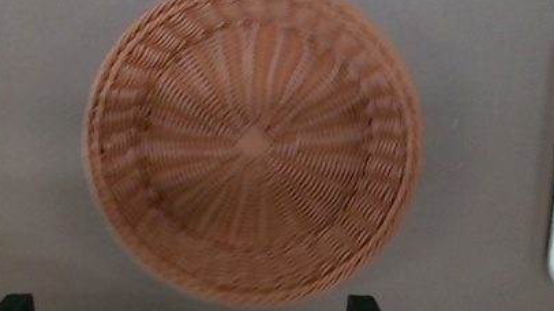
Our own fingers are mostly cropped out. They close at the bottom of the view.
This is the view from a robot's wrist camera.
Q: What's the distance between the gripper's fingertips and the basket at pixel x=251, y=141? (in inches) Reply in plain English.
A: Roughly 13.6 in.
